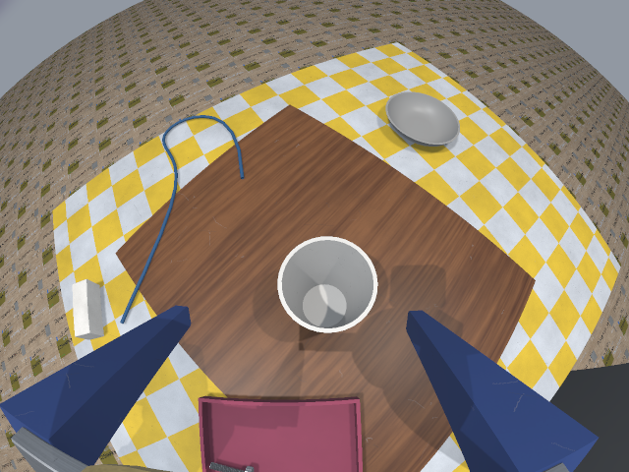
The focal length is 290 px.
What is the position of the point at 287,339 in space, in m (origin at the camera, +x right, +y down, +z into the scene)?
(-0.026, 0.101, 0.268)

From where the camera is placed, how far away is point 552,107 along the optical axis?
1.39 metres

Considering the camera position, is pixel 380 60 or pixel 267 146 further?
pixel 380 60

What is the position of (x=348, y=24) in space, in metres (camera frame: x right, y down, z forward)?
(0.247, -1.544, 1.691)

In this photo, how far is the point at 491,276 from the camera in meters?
0.29

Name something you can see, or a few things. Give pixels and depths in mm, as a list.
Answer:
- tray (281, 434): 225 mm
- bolt (228, 469): 198 mm
- block (86, 310): 248 mm
- cup (327, 284): 287 mm
- bowl (423, 119): 392 mm

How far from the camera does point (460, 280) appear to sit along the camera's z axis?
0.29m

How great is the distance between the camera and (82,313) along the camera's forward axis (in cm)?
24.7

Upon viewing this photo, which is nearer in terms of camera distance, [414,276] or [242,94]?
[414,276]

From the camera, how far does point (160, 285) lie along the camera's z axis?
0.949 ft

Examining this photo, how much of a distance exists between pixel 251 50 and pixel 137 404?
6.174 feet

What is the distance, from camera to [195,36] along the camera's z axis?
66.26 inches

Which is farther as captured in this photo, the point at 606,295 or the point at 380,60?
the point at 380,60

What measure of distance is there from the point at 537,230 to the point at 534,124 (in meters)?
1.55

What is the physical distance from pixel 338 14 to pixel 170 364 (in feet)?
7.99

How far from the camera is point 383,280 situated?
0.958ft

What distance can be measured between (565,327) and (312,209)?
36.9cm

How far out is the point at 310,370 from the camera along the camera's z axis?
0.26 metres
